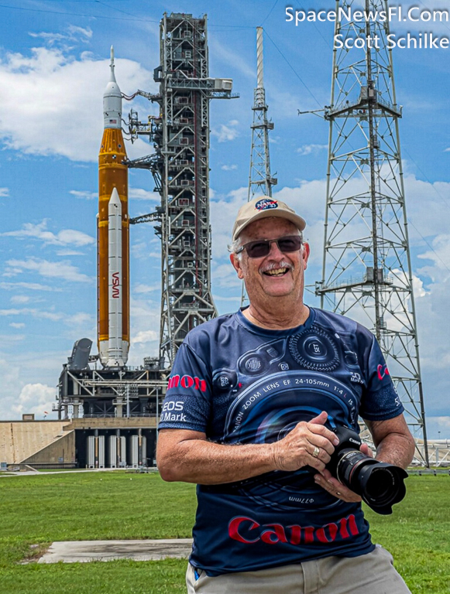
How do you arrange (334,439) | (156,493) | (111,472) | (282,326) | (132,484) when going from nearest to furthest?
(334,439) → (282,326) → (156,493) → (132,484) → (111,472)

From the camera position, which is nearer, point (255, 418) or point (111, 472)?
point (255, 418)

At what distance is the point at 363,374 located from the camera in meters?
4.12

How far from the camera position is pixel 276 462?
3492mm

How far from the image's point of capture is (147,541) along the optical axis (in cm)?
1369

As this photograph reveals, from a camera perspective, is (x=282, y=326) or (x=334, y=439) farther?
(x=282, y=326)

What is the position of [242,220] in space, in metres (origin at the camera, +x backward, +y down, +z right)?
(-4.19, -0.36, 0.08)

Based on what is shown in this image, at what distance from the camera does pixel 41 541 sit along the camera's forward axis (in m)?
14.2

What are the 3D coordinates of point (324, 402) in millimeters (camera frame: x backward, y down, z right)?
(-3824, 457, 432)

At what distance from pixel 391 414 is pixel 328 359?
455mm

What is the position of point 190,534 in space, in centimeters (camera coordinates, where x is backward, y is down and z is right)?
(-1420, 382, -55)

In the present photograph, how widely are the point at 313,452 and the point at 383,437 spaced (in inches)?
34.2

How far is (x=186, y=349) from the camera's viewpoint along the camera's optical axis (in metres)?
3.97

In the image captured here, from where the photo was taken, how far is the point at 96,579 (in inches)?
390

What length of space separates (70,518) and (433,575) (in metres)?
10.2

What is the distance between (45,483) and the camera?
39.6m

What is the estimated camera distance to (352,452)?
3.38m

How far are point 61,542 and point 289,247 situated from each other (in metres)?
10.8

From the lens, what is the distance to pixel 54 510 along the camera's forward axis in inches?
810

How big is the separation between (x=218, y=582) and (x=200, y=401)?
0.75 metres

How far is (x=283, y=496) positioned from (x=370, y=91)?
45.2 metres

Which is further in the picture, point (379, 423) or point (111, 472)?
point (111, 472)

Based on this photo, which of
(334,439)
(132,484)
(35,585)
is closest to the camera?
(334,439)
